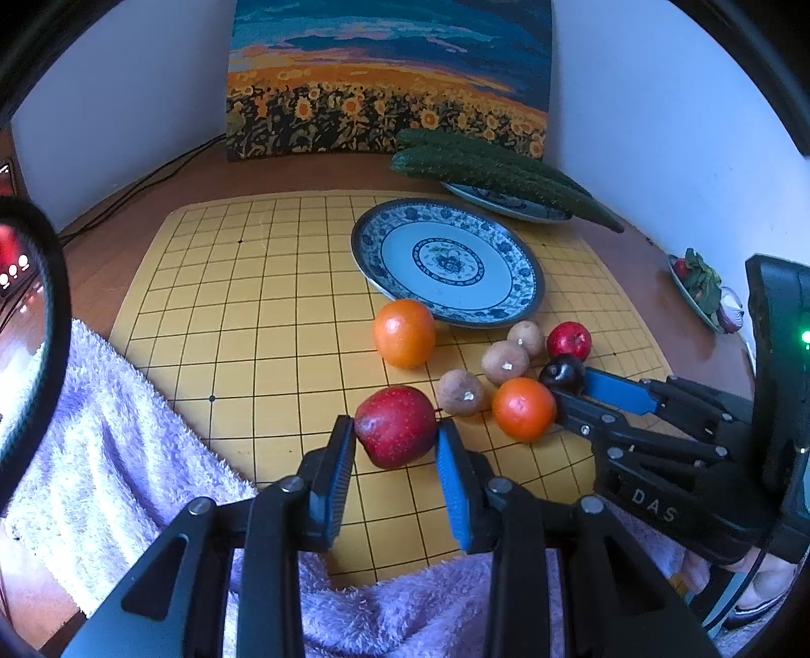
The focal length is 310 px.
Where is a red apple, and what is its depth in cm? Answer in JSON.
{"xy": [395, 423], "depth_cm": 10.6}
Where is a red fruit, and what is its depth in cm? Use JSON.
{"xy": [569, 336], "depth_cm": 17.3}
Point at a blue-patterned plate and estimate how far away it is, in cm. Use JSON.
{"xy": [445, 256], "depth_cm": 23.1}
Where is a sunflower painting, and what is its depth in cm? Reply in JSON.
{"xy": [383, 85], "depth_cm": 30.9}
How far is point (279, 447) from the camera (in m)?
0.135
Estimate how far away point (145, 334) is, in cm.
15.6
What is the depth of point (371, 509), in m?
0.125
